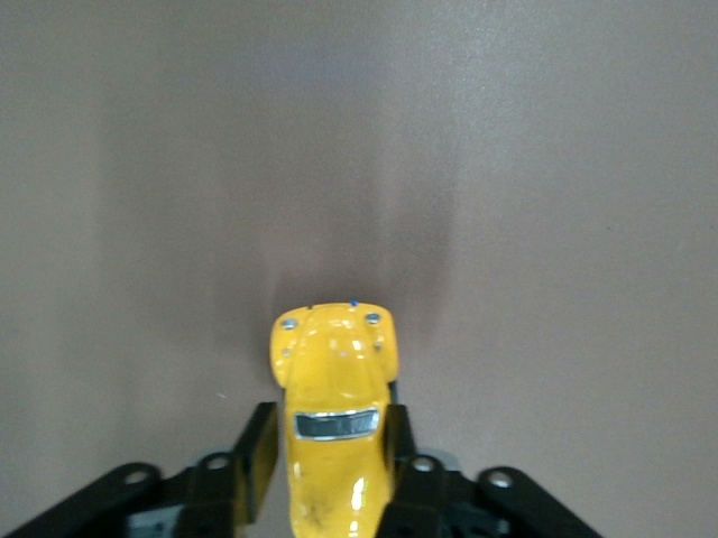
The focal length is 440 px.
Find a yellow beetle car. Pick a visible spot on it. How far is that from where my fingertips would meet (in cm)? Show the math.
Where the fingertips would meet: at (333, 428), depth ~ 16.4 cm
Yellow beetle car: at (334, 358), depth ~ 14.6 cm
Forward = object depth - fingertip depth = 14.6 - 16.4 = -1.8 cm
Right of the fingertips ~ 0.2 cm
Down from the fingertips ~ -3.0 cm
Distance = sqrt(forward**2 + right**2 + down**2) = sqrt((-1.8)**2 + 0.2**2 + (-3.0)**2) = 3.5 cm
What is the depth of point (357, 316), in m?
0.155
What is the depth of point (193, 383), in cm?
17.6
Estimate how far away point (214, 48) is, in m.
0.162
